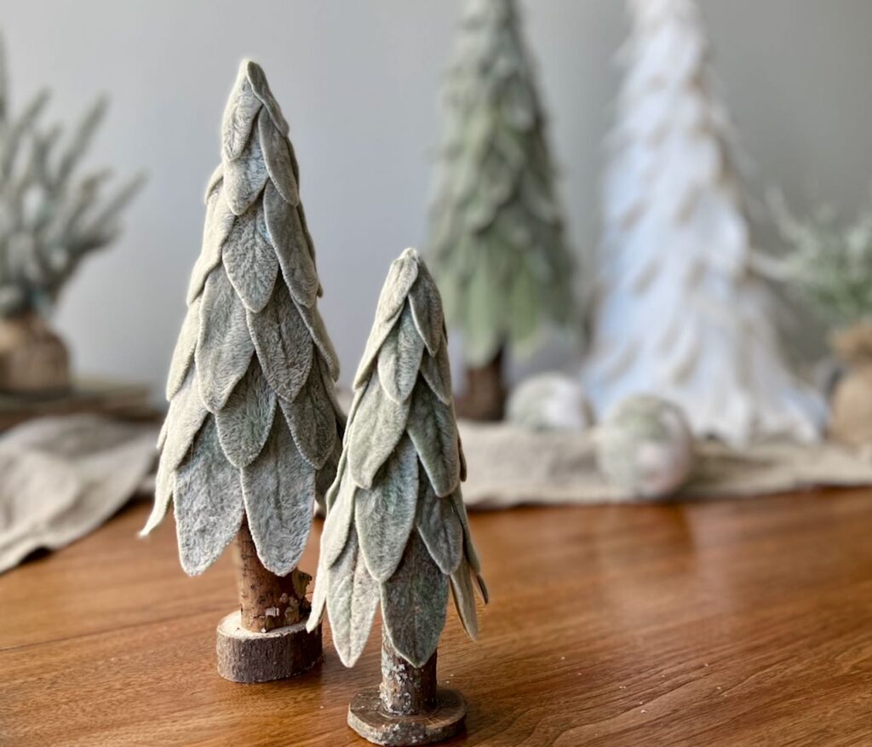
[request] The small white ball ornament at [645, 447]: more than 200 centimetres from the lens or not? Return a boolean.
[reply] false
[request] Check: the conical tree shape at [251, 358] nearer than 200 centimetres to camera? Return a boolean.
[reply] true
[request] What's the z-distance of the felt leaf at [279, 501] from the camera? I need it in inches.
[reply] approx. 27.1 inches
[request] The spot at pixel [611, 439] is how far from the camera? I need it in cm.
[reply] approx. 109.4 centimetres
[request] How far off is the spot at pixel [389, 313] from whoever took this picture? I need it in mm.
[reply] approx. 648 millimetres
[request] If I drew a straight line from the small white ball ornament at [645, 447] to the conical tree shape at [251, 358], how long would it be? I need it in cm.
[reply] approx. 46.4 centimetres
